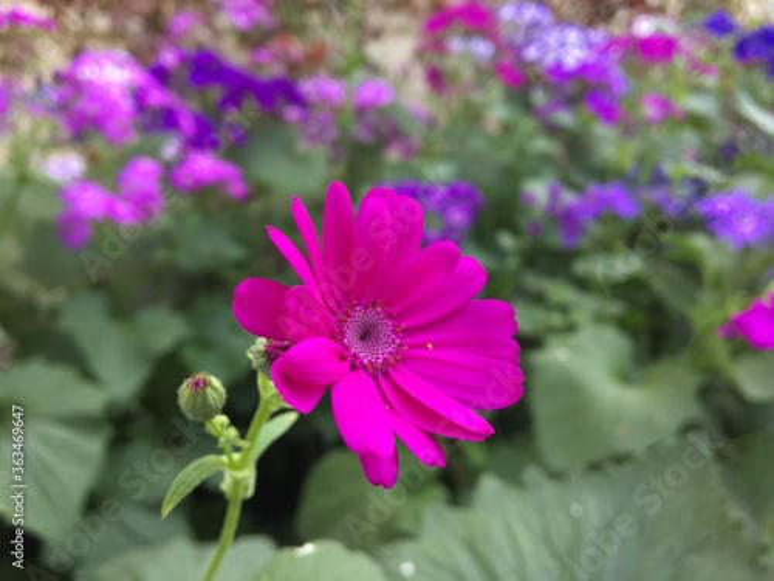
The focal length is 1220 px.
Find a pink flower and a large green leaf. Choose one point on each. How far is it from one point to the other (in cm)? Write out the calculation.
Pink flower: pixel (384, 332), depth ≈ 19.6 cm
Large green leaf: pixel (604, 398), depth ≈ 39.6 cm
Gap across the image ≈ 7.7 cm
Depth gap = 39.6 - 19.6 = 20.0 cm
Straight-line distance = √(gap across the image² + depth gap²) = √(7.7² + 20.0²) = 21.4 cm
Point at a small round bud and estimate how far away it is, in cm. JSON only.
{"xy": [202, 397], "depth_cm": 19.3}
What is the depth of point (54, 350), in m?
0.408
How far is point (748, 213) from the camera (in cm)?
40.3
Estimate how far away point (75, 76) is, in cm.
42.6
